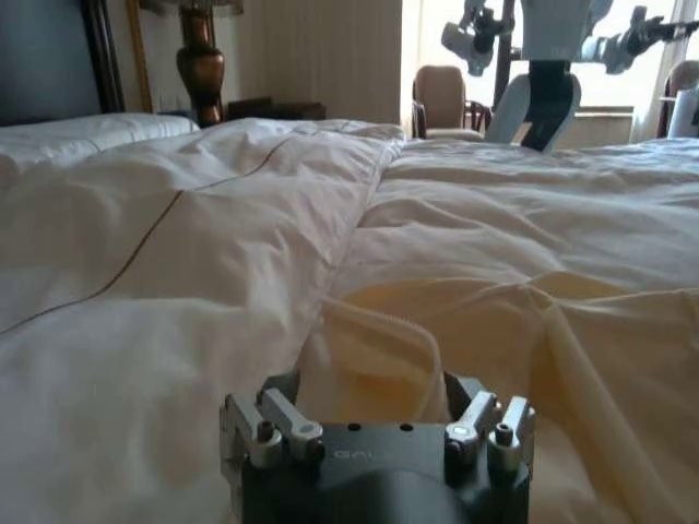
Q: Which is closer to where the photo was taken from, the spot at (377, 462) or the spot at (73, 357)?
A: the spot at (377, 462)
Q: Which is closer: the spot at (206, 246), the spot at (116, 69)?
A: the spot at (206, 246)
Q: I'd like the distance from the camera to the spot at (141, 338). (in centimeters) Roughly is fine.
A: about 22 cm
Q: Depth check: which is nearer the camera, the spot at (563, 200) or the spot at (160, 356)?
A: the spot at (160, 356)
Q: Checking: how far is the spot at (73, 357) from the spot at (116, 69)? (in centimeters) Roughly is fine.
A: about 152 cm
Q: what's the real distance the spot at (563, 200) to the spot at (160, 356)
(in centimeters) Roughly is fine.
A: about 60 cm
